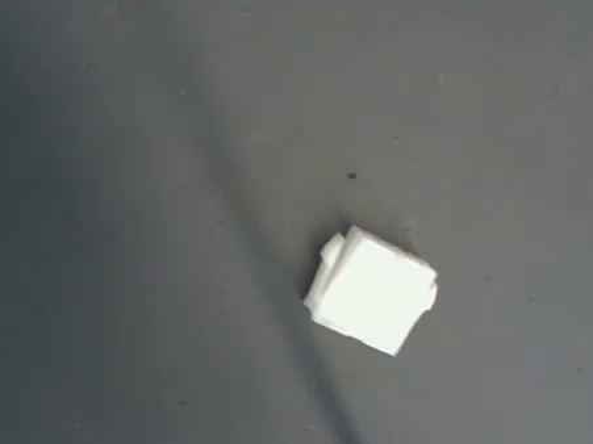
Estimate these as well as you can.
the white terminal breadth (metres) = 0.029
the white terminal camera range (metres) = 0.194
